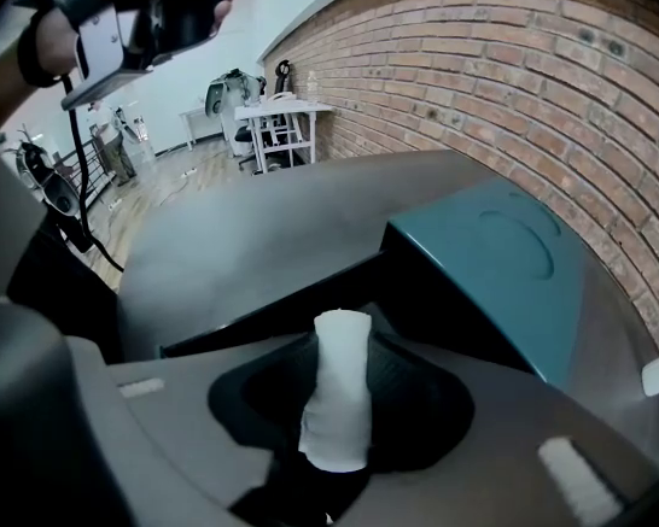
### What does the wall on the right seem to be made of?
Reddish-brown bricks

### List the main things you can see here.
White cylindrical object, blue-green object, grey surface, brick wall, white table, wooden-looking floor

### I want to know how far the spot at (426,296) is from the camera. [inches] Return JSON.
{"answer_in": 4.6}

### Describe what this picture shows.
A wide-angle view of a room shows a grey surface with a white cylinder-shaped object and a blue-green object on it, with a wall and a white table behind.

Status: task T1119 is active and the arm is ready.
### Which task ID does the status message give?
T1119

